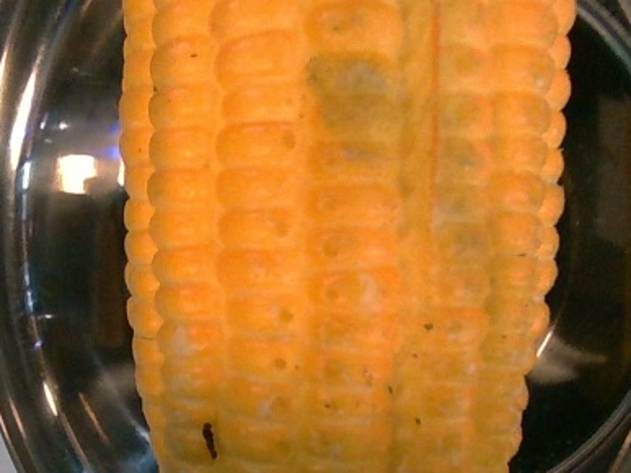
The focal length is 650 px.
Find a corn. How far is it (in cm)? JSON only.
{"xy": [344, 93], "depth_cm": 6.0}
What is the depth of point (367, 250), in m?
0.06
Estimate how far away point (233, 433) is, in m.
0.07
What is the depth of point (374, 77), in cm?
6.0
